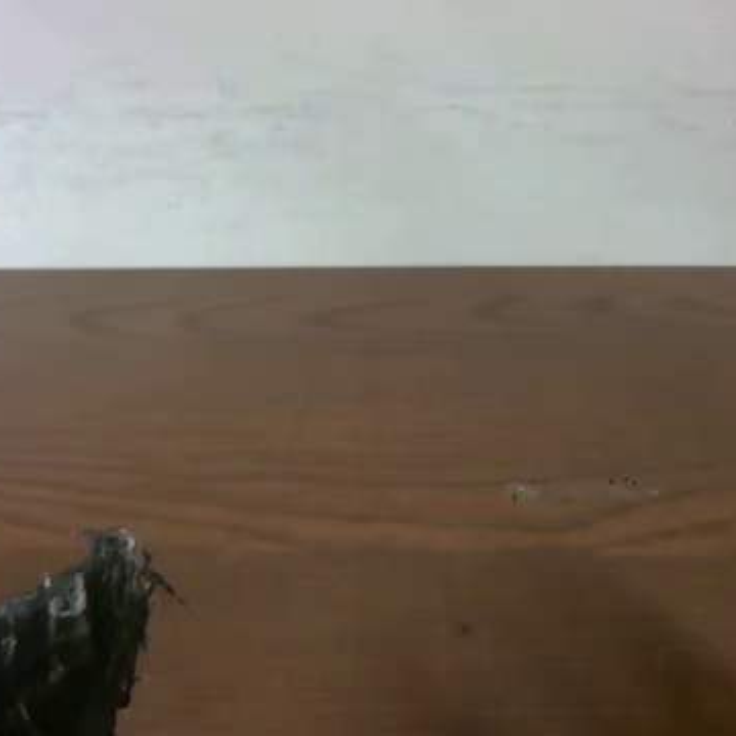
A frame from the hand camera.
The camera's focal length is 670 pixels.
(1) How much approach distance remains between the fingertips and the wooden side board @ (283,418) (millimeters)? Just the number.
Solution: 295
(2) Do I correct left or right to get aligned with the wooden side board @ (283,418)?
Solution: left
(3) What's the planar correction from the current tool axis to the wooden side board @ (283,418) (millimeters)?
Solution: 111 left, 133 down
